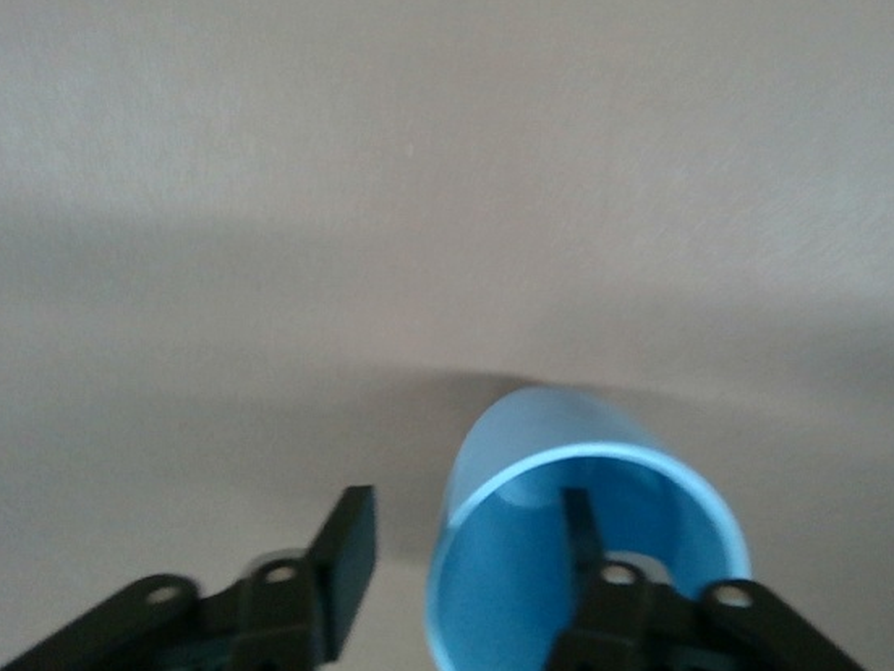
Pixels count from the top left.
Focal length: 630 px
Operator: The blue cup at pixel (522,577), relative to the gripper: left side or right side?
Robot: right
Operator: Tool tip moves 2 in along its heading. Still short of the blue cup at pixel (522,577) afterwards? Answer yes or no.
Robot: no
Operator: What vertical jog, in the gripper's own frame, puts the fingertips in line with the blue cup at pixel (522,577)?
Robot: 1.1 in down
